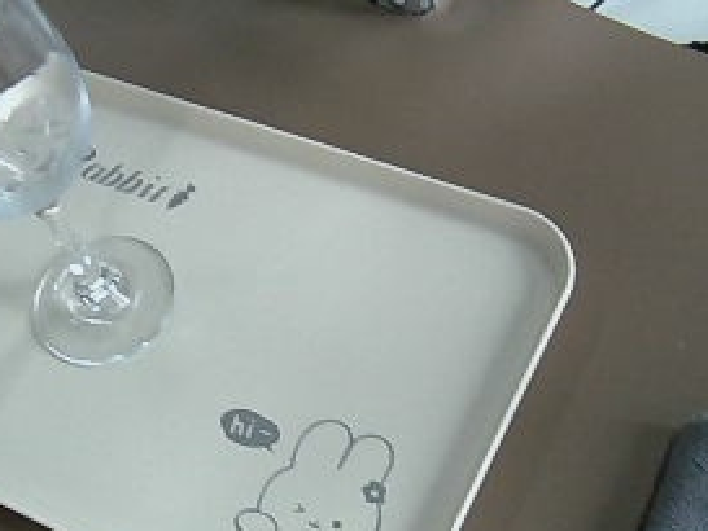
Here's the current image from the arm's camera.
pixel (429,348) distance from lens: 525mm
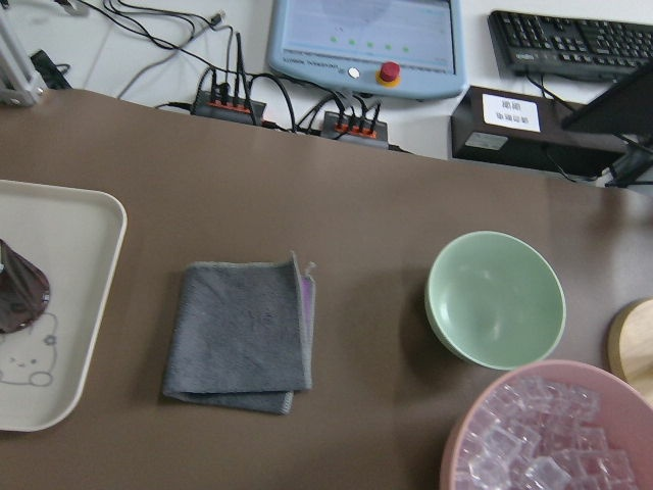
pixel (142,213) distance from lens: 480mm
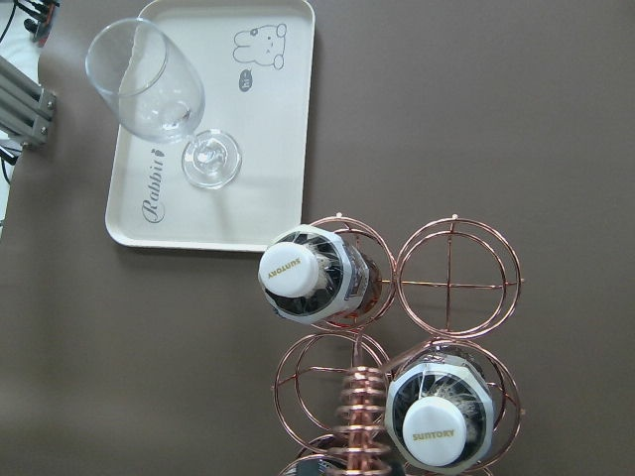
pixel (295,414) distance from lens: 467mm
